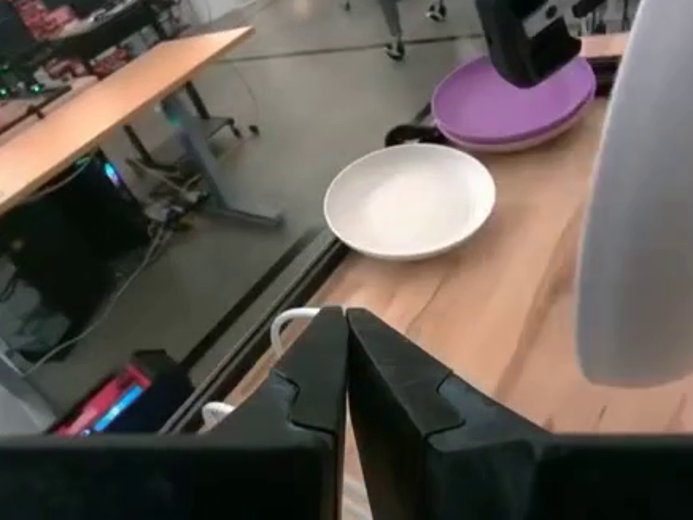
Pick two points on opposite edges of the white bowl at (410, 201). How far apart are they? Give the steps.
Physical size: about 19.5 cm
Edge pixels: (326, 222), (494, 180)
Apparent size = sqrt((494 - 326)^2 + (222 - 180)^2) = 173 px
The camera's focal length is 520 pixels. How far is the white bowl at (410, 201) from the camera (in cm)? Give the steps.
Distance from the camera = focal length * physical size / apparent size = 520 * 19.5 / 173 = 58.6 cm
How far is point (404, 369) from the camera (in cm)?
7.5
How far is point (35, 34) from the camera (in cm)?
273.5
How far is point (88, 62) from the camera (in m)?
2.696
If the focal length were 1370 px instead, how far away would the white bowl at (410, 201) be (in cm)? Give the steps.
Distance from the camera = focal length * physical size / apparent size = 1370 * 19.5 / 173 = 154.4 cm
